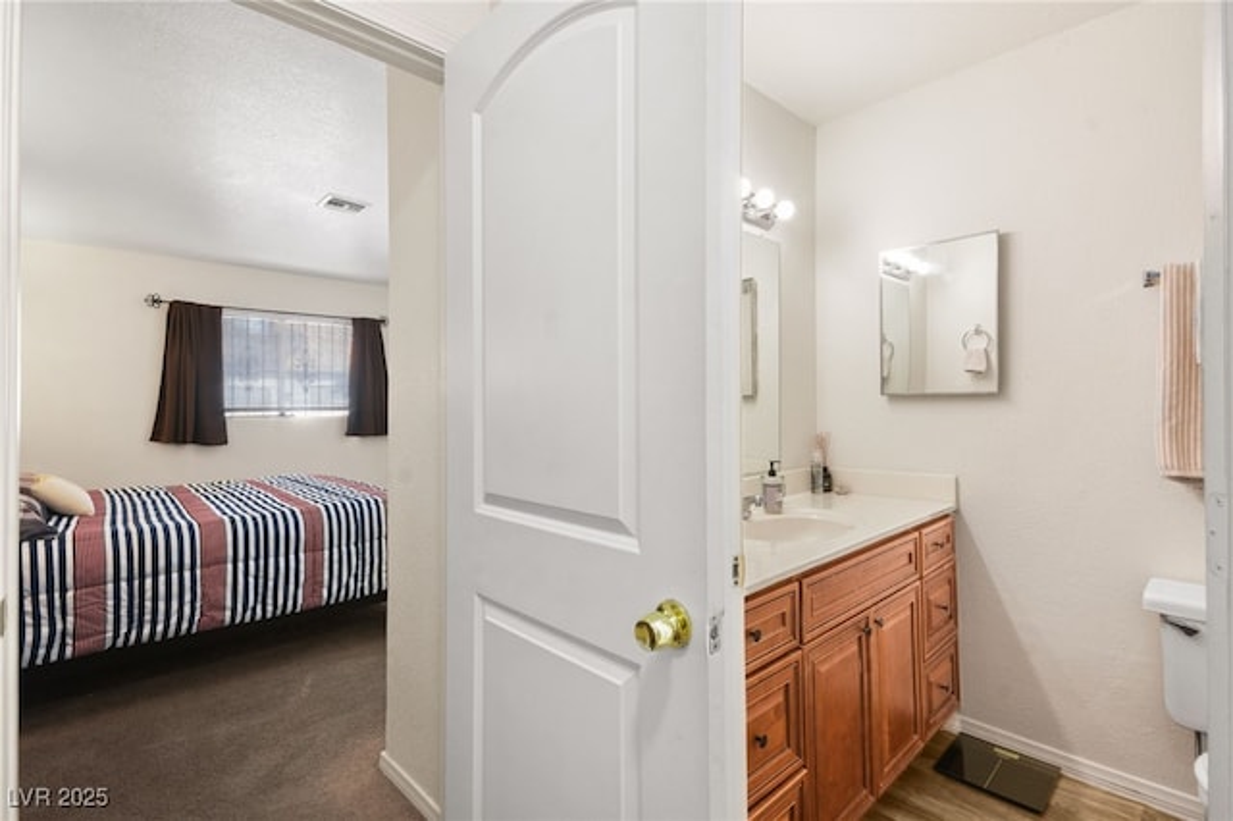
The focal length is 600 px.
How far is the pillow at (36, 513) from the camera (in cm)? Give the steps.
Edges: (22, 491), (22, 541)
Real size ≈ 22.5 cm
Size in the image = 541 − 491 = 50 px
Depth = focal length × real size / size in the image = 600 × 22.5 / 50 = 270.0 cm
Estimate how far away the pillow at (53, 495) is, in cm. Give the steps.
Edges: (20, 481), (95, 508)
Real size ≈ 40.3 cm
Size in the image = √((95 − 20)² + (508 − 481)²) = 80 px
Depth = focal length × real size / size in the image = 600 × 40.3 / 80 = 302.2 cm
